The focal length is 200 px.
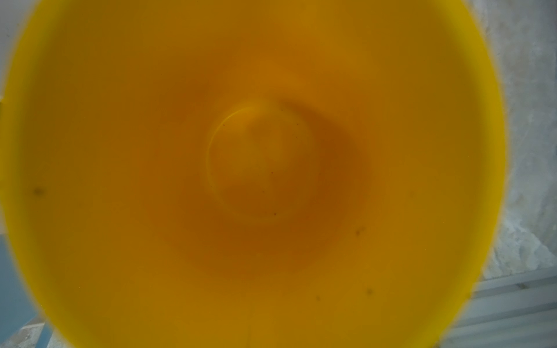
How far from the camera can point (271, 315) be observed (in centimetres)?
6.6

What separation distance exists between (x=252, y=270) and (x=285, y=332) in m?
0.024

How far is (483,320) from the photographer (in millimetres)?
217

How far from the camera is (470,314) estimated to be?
0.217m

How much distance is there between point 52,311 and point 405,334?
0.263ft

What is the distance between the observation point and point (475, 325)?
218mm

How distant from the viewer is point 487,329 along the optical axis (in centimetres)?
21.7

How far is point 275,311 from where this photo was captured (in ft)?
0.224

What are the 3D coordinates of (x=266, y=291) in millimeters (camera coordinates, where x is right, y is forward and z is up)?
(1, 71, -40)

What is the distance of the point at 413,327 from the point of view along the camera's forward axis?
47mm

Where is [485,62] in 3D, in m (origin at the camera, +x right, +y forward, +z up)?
(0.047, 0.041, 0.022)

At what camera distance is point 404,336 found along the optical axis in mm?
47

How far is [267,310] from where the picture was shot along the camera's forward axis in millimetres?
69

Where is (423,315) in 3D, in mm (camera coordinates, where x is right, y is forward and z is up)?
(39, 47, -32)
